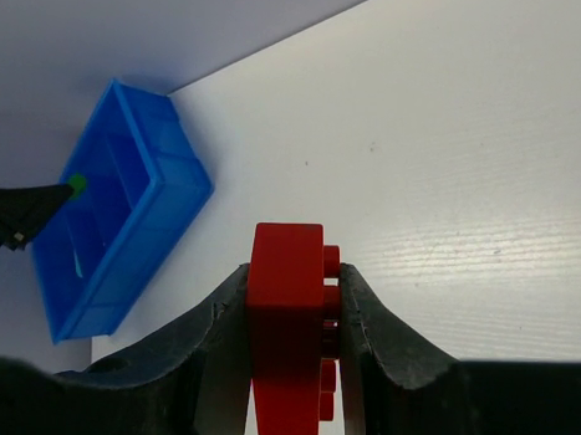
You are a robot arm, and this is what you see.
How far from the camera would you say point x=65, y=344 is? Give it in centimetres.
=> 82.8 centimetres
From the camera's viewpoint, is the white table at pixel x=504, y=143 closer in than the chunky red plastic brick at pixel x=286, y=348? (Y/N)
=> N
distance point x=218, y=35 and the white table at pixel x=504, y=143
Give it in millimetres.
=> 334 millimetres
